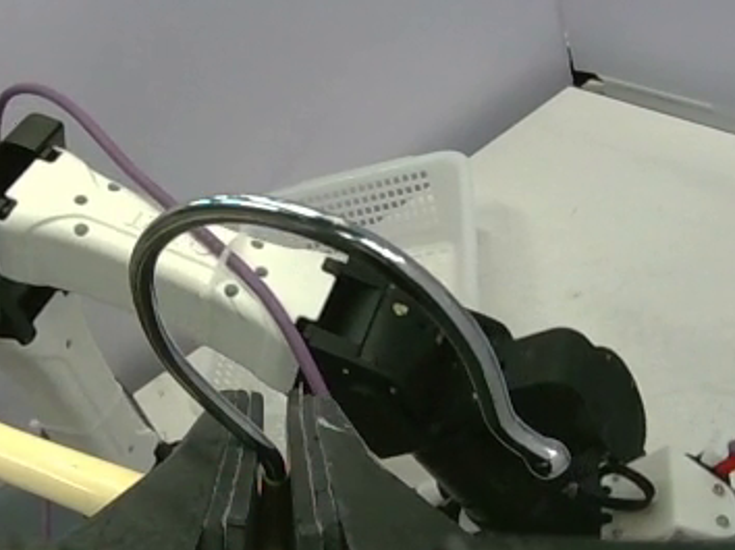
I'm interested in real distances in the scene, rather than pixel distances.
Question: Quick check: how far is pixel [354, 335] from pixel [605, 144]?
Answer: 27.4 in

Question: From this vantage point, how far off is pixel [354, 335]?
Answer: 16.0 in

Question: Give me the range from the camera to pixel [418, 511].
Answer: 3.5 in

Question: Is pixel [441, 461] less than 38 in out from the lens?
Answer: yes

Question: Quick one: depth of pixel [173, 503]?
Answer: 3.4 in

